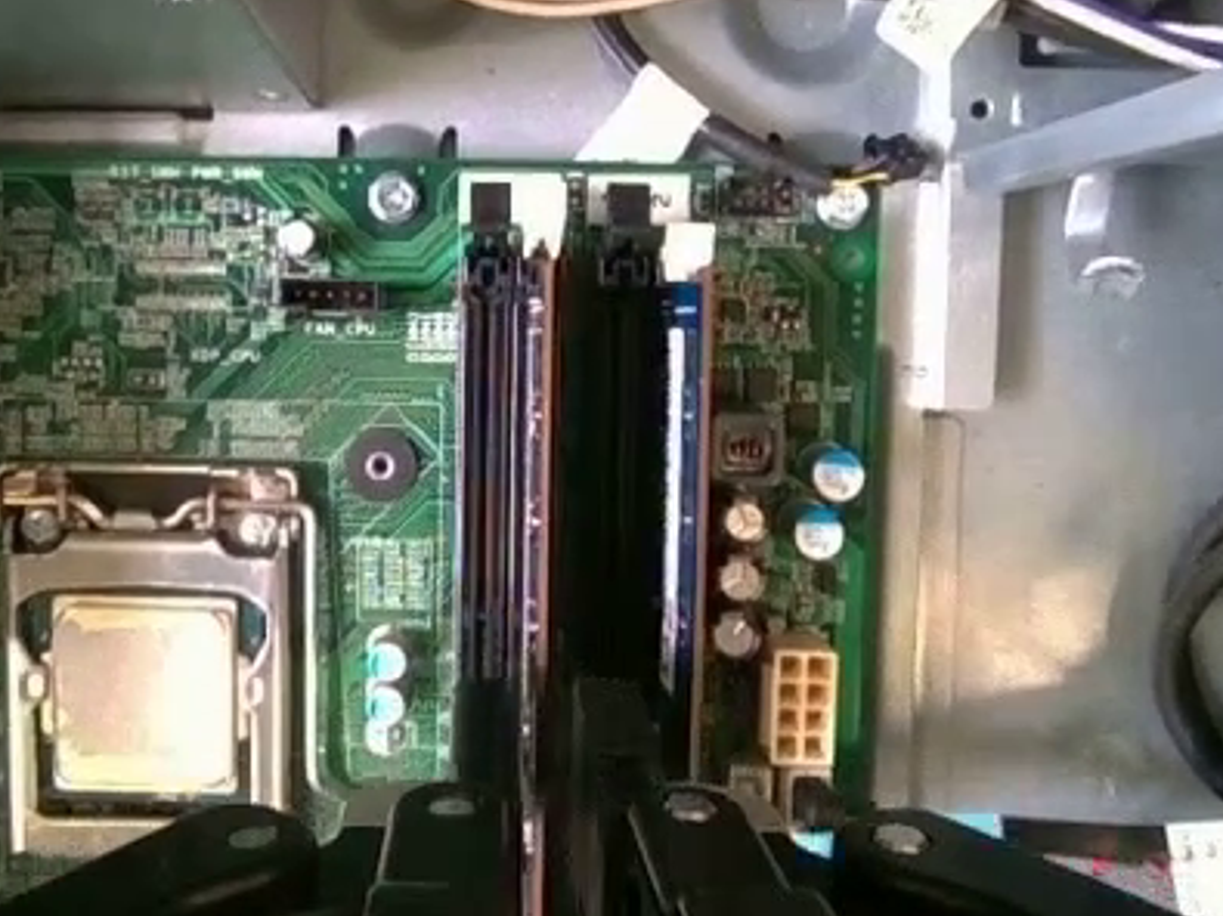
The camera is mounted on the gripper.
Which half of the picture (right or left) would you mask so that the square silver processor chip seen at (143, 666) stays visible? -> right
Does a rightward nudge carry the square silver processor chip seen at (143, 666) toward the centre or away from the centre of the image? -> toward the centre
